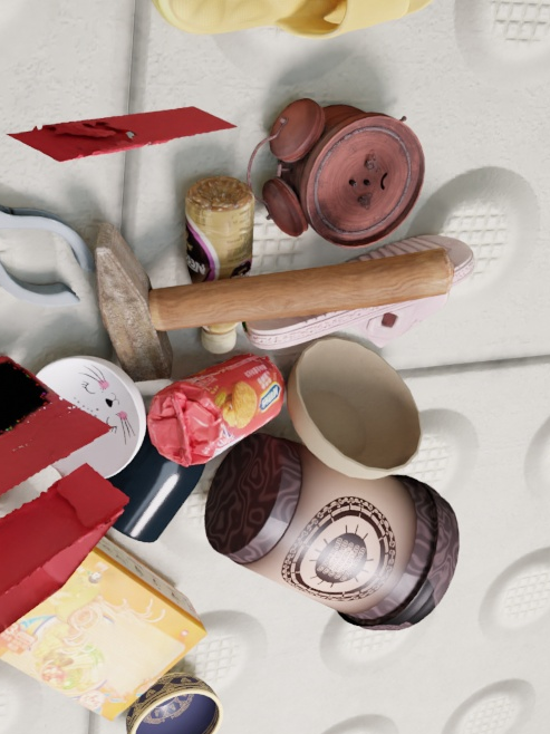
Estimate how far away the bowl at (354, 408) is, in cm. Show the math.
Edges: (354, 341), (354, 478)
Actual span ≈ 13.6 cm
Span in pixels = 478 − 341 = 137 px
Focal length ≈ 1020 px
Distance from the camera = focal length × actual span ÷ span in pixels = 1020 × 13.6 ÷ 137 = 101.3 cm
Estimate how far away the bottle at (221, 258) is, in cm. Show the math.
Edges: (220, 174), (220, 354)
Actual span ≈ 16.1 cm
Span in pixels = 354 − 174 = 180 px
Distance from the camera = focal length × actual span ÷ span in pixels = 1020 × 16.1 ÷ 180 = 91.2 cm
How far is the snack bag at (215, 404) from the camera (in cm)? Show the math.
Edges: (151, 443), (278, 368)
Actual span ≈ 13.7 cm
Span in pixels = √((278 − 151)² + (443 − 368)²) = 147 px
Distance from the camera = focal length × actual span ÷ span in pixels = 1020 × 13.7 ÷ 147 = 95.1 cm
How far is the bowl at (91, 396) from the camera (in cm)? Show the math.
Edges: (102, 358), (103, 477)
Actual span ≈ 10.7 cm
Span in pixels = √((103 − 102)² + (477 − 358)²) = 119 px
Distance from the camera = focal length × actual span ÷ span in pixels = 1020 × 10.7 ÷ 119 = 91.7 cm
